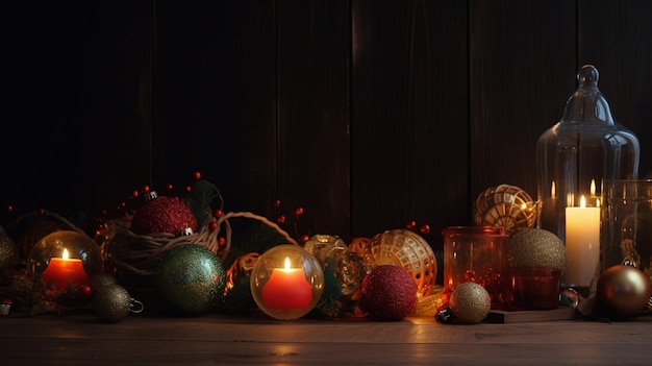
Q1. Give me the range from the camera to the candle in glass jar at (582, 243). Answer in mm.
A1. Approx. 1470 mm

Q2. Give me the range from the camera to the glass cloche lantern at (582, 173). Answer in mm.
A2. Approx. 1552 mm

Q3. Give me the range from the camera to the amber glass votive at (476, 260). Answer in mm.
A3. Approx. 1424 mm

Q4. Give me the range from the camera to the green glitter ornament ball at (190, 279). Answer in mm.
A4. Approx. 1375 mm

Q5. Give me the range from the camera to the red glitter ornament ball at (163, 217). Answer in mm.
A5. Approx. 1442 mm

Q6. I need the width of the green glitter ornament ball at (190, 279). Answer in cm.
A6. Approx. 8.1 cm

